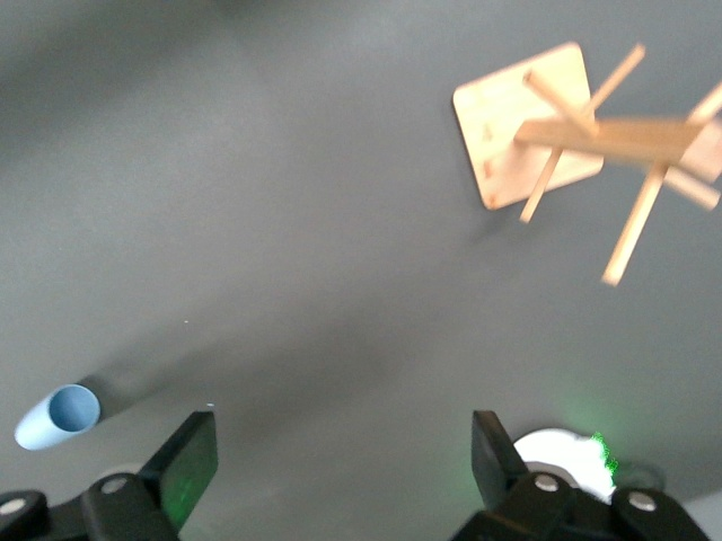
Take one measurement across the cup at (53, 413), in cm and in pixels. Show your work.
Real span ≈ 7.1 cm
Endpoints: (47, 397), (65, 439)
Span in pixels = sqrt((65 - 47)^2 + (439 - 397)^2) = 46 px
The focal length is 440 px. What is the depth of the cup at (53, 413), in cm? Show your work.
Depth = focal length * real span / span in pixels = 440 * 7.1 / 46 = 67.9 cm
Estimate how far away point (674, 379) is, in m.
0.675
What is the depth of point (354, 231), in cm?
61.4
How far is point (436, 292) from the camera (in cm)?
64.0
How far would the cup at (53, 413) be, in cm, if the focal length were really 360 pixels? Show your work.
Depth = focal length * real span / span in pixels = 360 * 7.1 / 46 = 55.6 cm
